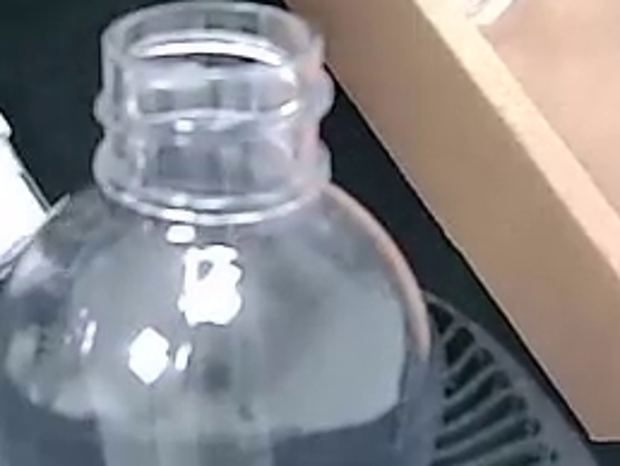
is the cardboard box @ (474, 174) further away than 4 in from cam
Return a boolean. Answer: true
is pixel (78, 6) further away than 16 in from cam
Return a boolean. Answer: false
is the uncapped bottle @ (205, 438) further away than 7 in from cam
Return a boolean. Answer: false
is pixel (549, 37) further away than 20 in from cam
Return a boolean. Answer: false
